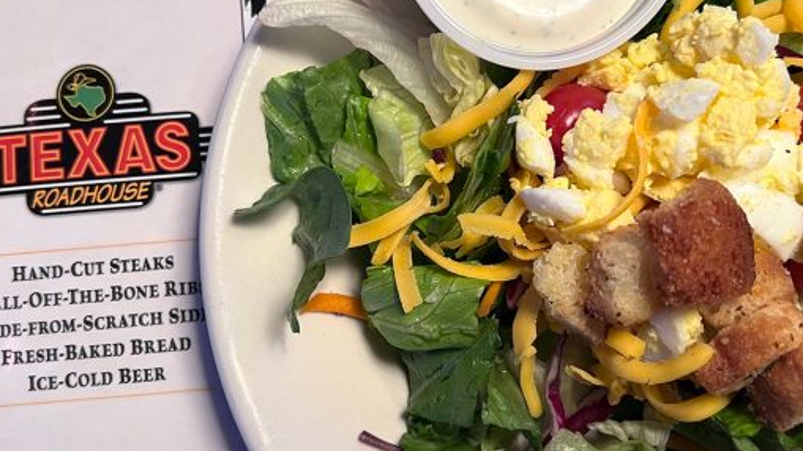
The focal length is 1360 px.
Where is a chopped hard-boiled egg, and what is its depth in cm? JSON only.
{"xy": [683, 126], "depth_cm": 30.4}
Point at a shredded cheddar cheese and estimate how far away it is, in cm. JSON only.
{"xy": [638, 178], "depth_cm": 30.5}
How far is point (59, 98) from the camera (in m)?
0.38
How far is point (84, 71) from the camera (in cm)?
38.0
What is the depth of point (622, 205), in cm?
30.3
